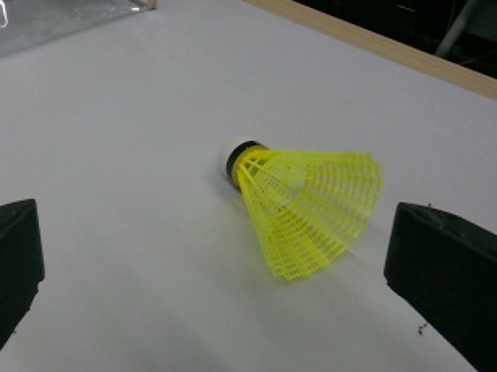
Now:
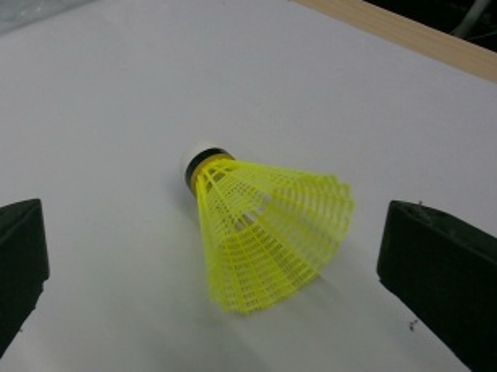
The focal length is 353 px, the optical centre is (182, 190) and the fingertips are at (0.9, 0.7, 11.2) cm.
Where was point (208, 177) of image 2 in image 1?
[249, 165]
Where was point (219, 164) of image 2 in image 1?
[259, 152]
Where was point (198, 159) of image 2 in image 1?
[237, 151]
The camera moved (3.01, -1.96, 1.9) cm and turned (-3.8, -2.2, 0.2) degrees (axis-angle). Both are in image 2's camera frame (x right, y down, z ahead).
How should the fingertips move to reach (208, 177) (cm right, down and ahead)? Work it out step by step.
In image 1: (249, 165)
Lens distortion: small
Corrected for the turn = (249, 165) rotated by (3.8, 2.2, -0.2) degrees = (264, 141)
Disparity in x = 264 − 208 = 56 px
Pixels from centre = 264 − 182 = 82 px
Depth = (focal length × move right − pixels from centre × move ahead) ÷ disparity = (353 × 3.01 − 82 × 1.9) ÷ 56 = (1062.53 − 155.8) ÷ 56 = 906.73 ÷ 56 = 16.2 cm
Right of the camera = (x − centre x) × depth ÷ focal length = (208 − 182) × 16.2 ÷ 353 = 1.2 cm
Down from the camera = (y − centre y) × depth ÷ focal length = (177 − 190) × 16.2 ÷ 353 = -0.6 cm
From the fingertips = (right, down, depth) − fingertips = (1.2, -0.6, 16.2) − (0.9, 0.7, 11.2) = (0.3, -1.3, 5.0) cm
If I closed now, would that point be between the fingertips? no
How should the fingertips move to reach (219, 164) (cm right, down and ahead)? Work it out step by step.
In image 1: (259, 152)
Lens distortion: small
Corrected for the turn = (259, 152) rotated by (3.8, 2.2, -0.2) degrees = (274, 127)
Disparity in x = 274 − 219 = 55 px
Pixels from centre = 274 − 182 = 92 px
Depth = (focal length × move right − pixels from centre × move ahead) ÷ disparity = (353 × 3.01 − 92 × 1.9) ÷ 55 = (1062.53 − 174.8) ÷ 55 = 887.73 ÷ 55 = 16.1 cm
Right of the camera = (x − centre x) × depth ÷ focal length = (219 − 182) × 16.1 ÷ 353 = 1.7 cm
Down from the camera = (y − centre y) × depth ÷ focal length = (164 − 190) × 16.1 ÷ 353 = -1.2 cm
From the fingertips = (right, down, depth) − fingertips = (1.7, -1.2, 16.1) − (0.9, 0.7, 11.2) = (0.8, -1.9, 4.9) cm
If I closed now, would that point be between the fingertips? no
